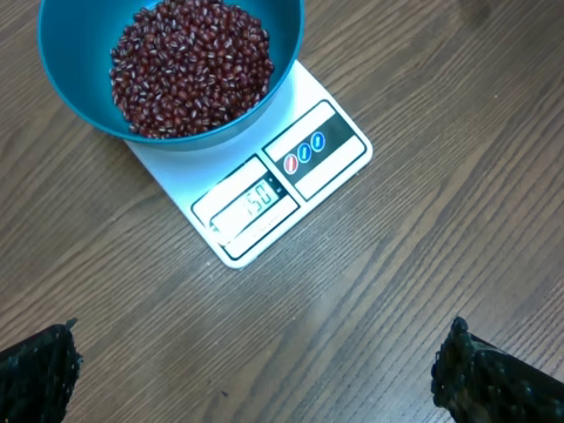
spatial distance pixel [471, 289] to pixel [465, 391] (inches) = 9.8
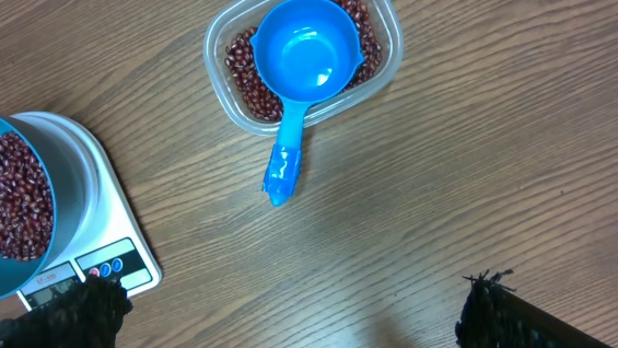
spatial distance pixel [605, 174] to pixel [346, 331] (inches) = 12.2
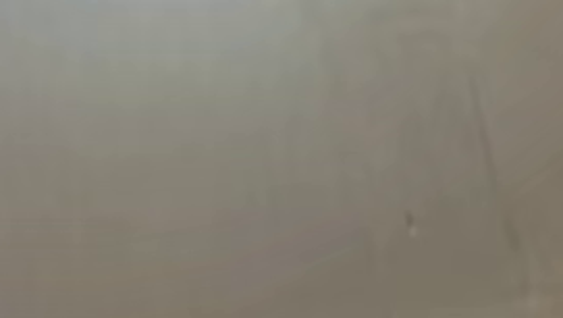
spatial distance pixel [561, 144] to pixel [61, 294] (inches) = 19.3
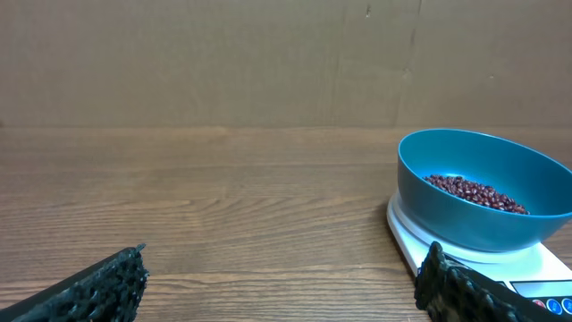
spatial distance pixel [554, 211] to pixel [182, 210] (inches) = 15.7
